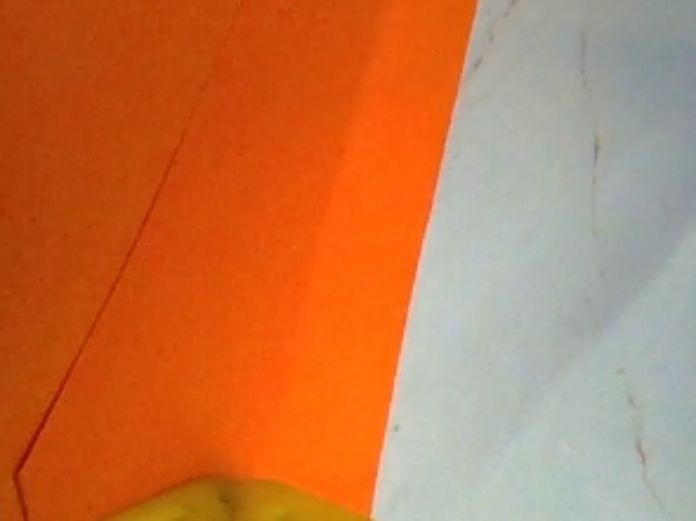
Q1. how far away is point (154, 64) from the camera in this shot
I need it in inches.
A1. 2.9 inches

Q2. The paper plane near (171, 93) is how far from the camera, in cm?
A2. 7.5 centimetres

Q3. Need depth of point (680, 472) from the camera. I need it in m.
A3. 0.212 metres

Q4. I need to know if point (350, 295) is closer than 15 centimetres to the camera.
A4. yes

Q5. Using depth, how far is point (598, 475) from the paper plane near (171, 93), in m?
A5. 0.127 metres

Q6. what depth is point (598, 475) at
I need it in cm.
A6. 17.5 centimetres

